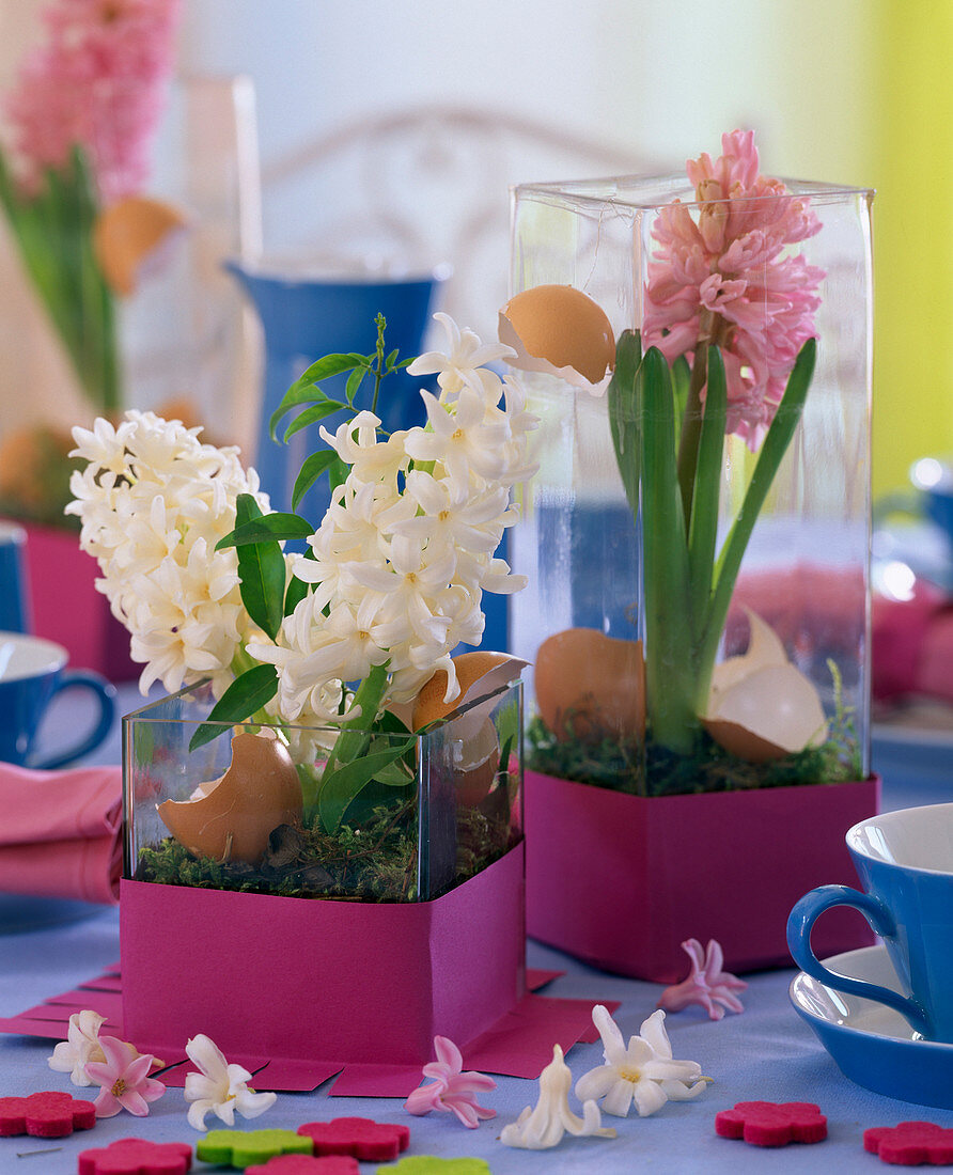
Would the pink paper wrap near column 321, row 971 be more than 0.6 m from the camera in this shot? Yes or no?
Yes
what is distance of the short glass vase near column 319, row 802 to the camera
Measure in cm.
86.5 cm
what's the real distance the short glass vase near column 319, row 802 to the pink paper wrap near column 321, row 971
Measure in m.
0.063 m
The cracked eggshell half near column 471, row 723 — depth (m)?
0.893 m
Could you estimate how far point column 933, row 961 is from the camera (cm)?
83.6 cm
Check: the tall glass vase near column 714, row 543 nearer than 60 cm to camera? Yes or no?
No
